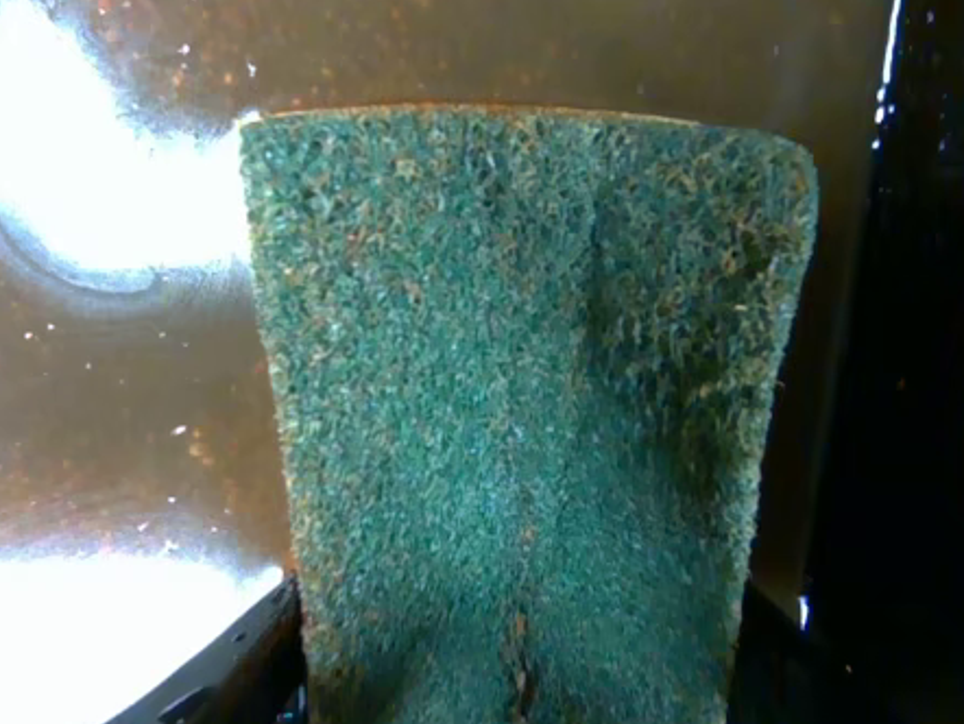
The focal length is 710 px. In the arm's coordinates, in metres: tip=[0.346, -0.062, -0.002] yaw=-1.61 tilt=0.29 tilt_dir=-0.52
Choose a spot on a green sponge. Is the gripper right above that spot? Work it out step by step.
Green sponge: at (528, 262)
Where the gripper would land: (511, 599)
Offset right in the picture ≈ -0.002 m
Offset up in the picture ≈ 0.047 m
Picture right, in the arm's axes = (cos(yaw), sin(yaw)) = (cos(-1.61), sin(-1.61)) = (-0.039, -0.999)
Picture up, in the arm's axes = (-sin(yaw), cos(yaw)) = (0.999, -0.039)
Move = offset right * picture right + offset up * picture up = -0.002 * (-0.039, -0.999) + 0.047 * (0.999, -0.039) = (0.047, 0.000) m
New position = tip + move = (0.346, -0.062) + (0.047, 0.000) = (0.393, -0.062) m
Distance to move = sqrt(0.047^2 + 0.000^2) = 0.047 m
Lined up (within 0.02 m)? 0.047 >= 0.02, so no
